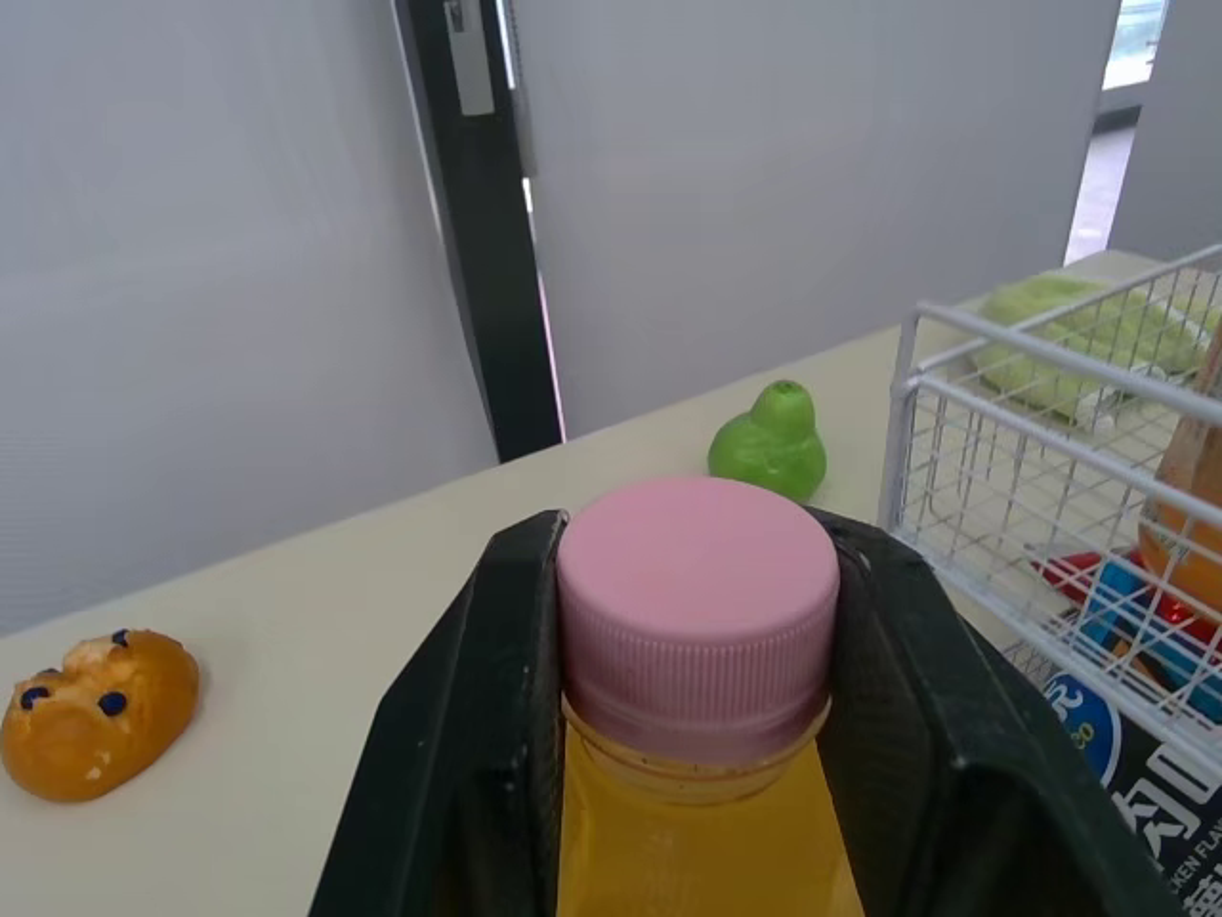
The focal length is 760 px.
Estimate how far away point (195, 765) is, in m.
0.367
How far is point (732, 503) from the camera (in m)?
0.090
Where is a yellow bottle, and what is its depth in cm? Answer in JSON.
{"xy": [697, 581], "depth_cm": 7.8}
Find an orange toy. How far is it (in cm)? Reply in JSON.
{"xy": [90, 725], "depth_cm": 34.8}
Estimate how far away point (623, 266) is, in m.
0.743
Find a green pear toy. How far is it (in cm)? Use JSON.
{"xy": [770, 447], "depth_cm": 46.1}
